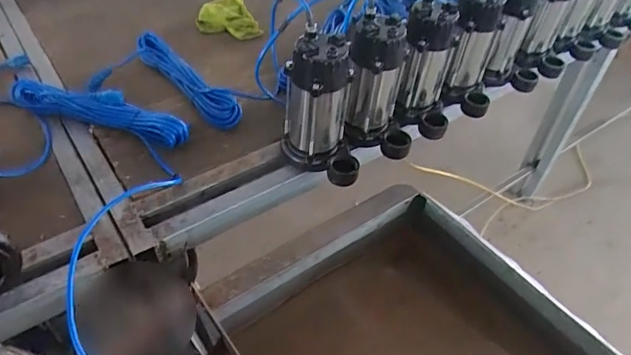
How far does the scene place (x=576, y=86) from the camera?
164.8 centimetres

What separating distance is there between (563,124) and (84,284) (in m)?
1.684

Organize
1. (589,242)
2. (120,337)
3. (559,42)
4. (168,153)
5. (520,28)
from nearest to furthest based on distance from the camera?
1. (120,337)
2. (168,153)
3. (520,28)
4. (559,42)
5. (589,242)

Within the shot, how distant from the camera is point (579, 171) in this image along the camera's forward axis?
2.112 meters

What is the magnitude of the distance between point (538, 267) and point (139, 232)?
1573mm

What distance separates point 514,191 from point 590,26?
0.847 m

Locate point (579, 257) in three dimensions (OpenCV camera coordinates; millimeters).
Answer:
(1003, 306, 1814)

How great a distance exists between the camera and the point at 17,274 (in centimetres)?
67.1

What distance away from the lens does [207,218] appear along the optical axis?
804 mm

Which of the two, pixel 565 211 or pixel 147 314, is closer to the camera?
pixel 147 314

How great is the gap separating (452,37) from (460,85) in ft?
0.693

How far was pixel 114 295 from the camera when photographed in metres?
0.744

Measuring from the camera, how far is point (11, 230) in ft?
2.510

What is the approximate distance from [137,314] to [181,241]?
0.131 metres

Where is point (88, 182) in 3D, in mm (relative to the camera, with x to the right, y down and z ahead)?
(-394, 9, 828)

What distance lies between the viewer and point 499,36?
105.3 cm

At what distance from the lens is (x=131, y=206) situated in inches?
31.64

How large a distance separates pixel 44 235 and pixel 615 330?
1827 mm

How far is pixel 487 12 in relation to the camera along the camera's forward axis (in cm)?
95.2

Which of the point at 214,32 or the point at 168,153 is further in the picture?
the point at 214,32

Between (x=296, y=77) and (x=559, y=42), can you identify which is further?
(x=559, y=42)

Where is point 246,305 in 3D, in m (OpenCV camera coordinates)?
(-0.105, 0.196, 0.730)

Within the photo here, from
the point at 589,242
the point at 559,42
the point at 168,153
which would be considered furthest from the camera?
the point at 589,242
